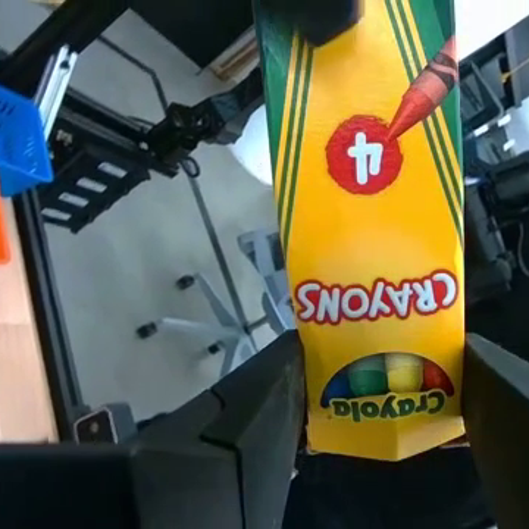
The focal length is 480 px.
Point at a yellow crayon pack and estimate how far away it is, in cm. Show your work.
Position in the image: (362, 93)
Edge pixels: (280, 236), (462, 225)
Apparent size = sqrt((462 - 280)**2 + (236 - 225)**2) = 182 px
Actual size ~ 3.6 cm
Distance = focal length * actual size / apparent size = 480 * 3.6 / 182 = 9.5 cm
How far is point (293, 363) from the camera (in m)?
0.087
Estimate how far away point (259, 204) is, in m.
3.246
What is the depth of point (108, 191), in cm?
76.8
